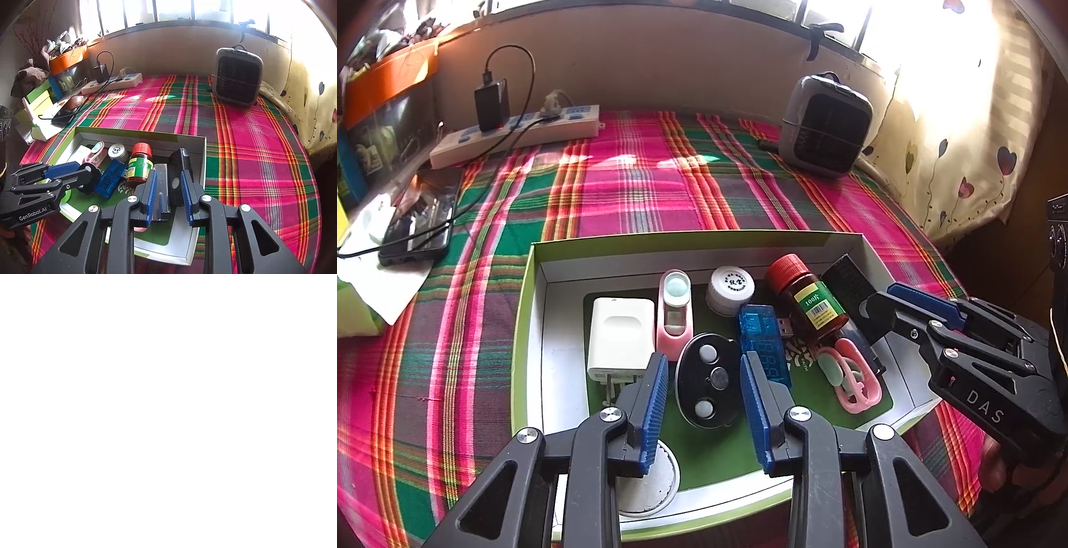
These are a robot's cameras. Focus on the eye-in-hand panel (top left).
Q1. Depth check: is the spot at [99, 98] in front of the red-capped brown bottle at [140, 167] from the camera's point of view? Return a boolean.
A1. False

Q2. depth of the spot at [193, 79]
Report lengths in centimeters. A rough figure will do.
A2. 40 centimeters

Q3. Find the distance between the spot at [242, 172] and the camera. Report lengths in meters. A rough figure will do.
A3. 0.16 meters

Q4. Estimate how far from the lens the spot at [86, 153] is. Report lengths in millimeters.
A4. 178 millimeters

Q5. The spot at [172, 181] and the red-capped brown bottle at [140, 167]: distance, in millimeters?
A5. 40 millimeters

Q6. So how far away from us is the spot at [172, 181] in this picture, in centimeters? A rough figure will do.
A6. 14 centimeters

